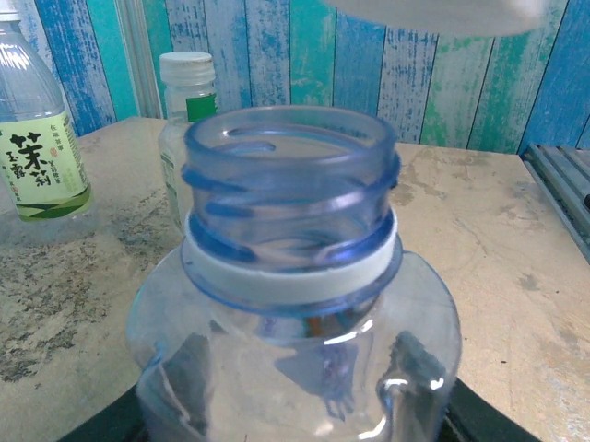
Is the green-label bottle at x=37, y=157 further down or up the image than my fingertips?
In the image, the green-label bottle at x=37, y=157 appears further up.
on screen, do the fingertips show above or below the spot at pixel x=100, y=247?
The fingertips appear below the spot at pixel x=100, y=247 in the frame.
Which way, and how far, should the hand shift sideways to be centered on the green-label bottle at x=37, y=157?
Something like 8.5 in to the left.
